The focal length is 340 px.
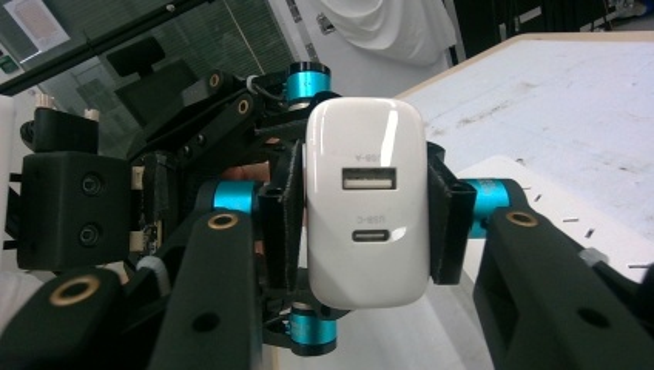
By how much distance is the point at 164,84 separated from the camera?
6.899 ft

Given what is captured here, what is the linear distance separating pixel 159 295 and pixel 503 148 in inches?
13.72

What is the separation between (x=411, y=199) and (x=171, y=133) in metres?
0.106

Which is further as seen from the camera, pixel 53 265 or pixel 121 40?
pixel 121 40

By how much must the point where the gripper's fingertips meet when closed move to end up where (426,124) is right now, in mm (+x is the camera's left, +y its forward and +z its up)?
(-128, 347, 89)

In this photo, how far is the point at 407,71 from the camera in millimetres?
1818

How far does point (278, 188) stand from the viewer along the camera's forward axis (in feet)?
0.270

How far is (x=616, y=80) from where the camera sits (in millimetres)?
354

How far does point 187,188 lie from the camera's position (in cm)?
14.5

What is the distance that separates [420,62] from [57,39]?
2.329m

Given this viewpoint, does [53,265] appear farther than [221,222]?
Yes

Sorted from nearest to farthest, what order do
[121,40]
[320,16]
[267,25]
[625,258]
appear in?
[625,258], [121,40], [320,16], [267,25]

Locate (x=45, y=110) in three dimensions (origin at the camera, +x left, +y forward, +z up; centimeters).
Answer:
(10.0, 11.8, 2.6)

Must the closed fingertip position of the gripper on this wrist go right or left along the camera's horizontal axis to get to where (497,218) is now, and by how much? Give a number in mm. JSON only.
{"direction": "right", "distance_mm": 29}

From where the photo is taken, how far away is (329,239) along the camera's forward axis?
9.0 cm

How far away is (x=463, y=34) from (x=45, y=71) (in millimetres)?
1728

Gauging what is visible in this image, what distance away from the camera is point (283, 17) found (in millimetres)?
1716

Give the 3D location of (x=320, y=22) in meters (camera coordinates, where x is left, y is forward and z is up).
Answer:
(0.034, 1.713, 0.831)

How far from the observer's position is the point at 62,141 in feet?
0.404

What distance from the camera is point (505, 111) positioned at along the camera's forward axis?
0.399 m

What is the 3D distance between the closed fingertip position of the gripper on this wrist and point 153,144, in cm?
9.4

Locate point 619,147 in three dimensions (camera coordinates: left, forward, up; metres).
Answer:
(-0.239, 0.272, 0.030)

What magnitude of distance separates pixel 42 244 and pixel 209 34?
8.395 ft

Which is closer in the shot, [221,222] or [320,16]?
[221,222]

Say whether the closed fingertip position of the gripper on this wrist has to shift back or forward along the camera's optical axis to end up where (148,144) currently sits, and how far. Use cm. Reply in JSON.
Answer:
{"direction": "forward", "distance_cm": 3.5}

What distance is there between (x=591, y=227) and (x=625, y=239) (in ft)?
0.052

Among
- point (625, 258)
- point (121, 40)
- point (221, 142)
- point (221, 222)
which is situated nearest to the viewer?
point (221, 222)
